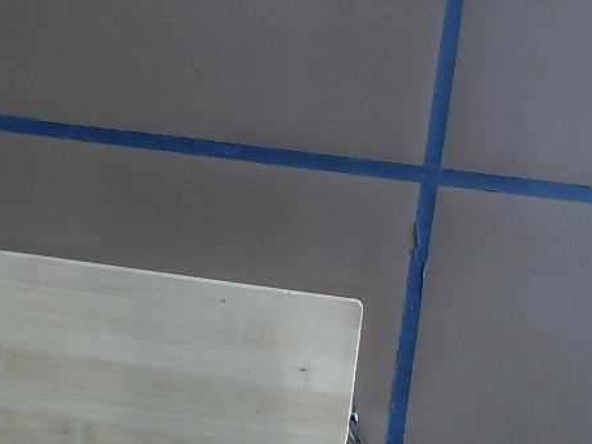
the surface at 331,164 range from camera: 37 centimeters.
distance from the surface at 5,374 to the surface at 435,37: 33 centimeters.
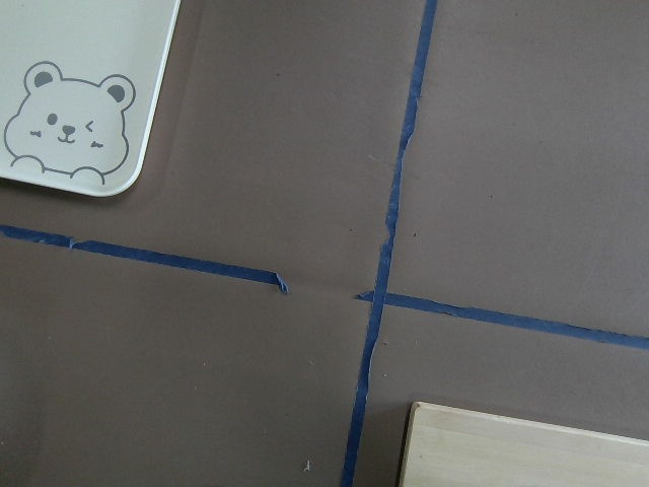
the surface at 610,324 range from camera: 40 centimeters.
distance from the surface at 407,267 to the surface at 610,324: 18 centimeters.
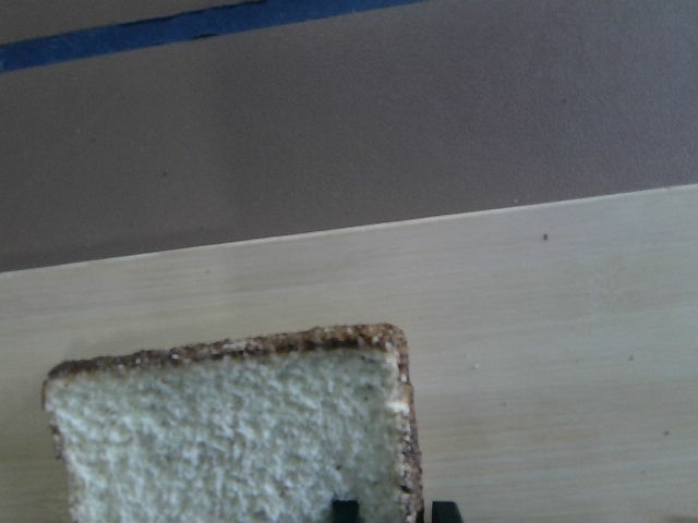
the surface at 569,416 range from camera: 15 centimeters.
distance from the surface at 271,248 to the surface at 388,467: 7 centimeters.
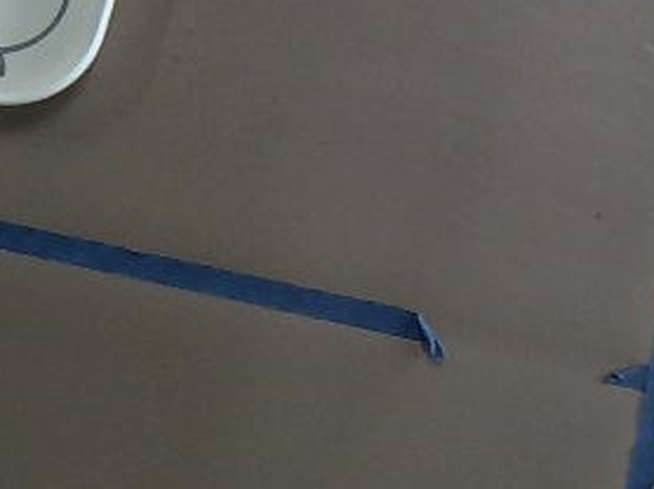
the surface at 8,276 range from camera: 39 centimeters.
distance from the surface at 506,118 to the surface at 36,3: 18 centimeters.
